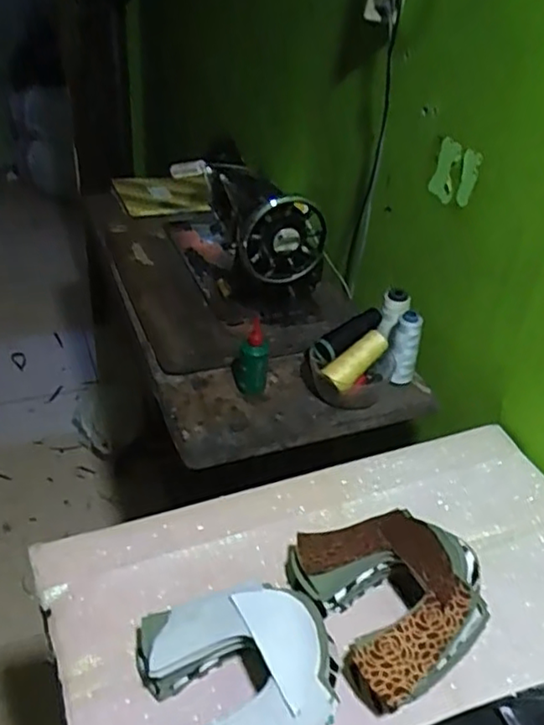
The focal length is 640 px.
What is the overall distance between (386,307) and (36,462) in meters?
1.215

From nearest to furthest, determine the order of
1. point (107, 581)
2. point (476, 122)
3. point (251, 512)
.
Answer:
point (107, 581)
point (251, 512)
point (476, 122)

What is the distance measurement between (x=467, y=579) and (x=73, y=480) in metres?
1.333

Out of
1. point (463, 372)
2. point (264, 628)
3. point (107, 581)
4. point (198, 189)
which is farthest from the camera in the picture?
point (198, 189)

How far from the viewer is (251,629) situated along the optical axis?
552mm

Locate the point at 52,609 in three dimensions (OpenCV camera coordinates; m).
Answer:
(-0.212, 0.239, 0.621)

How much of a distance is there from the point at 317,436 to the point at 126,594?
336 mm

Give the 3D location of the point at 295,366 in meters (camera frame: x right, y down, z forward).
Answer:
(0.036, 0.006, 0.960)

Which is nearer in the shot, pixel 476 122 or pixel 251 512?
pixel 251 512

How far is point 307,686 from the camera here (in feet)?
1.682

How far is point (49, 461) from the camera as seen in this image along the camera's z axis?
176.8 cm

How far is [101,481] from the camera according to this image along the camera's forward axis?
1706 mm

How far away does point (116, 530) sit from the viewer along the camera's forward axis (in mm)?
698

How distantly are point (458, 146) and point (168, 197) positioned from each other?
712mm

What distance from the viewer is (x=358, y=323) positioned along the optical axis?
91.1cm

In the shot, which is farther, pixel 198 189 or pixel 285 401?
pixel 198 189

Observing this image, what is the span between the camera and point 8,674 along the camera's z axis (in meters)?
1.306

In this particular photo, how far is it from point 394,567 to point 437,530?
3.13 inches

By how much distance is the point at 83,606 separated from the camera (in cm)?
62.3

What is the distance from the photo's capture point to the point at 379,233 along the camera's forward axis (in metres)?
1.083

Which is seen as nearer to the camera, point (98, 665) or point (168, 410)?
point (98, 665)

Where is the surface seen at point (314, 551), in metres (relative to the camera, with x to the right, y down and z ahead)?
(0.044, 0.193, 0.650)

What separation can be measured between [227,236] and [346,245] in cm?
24.0
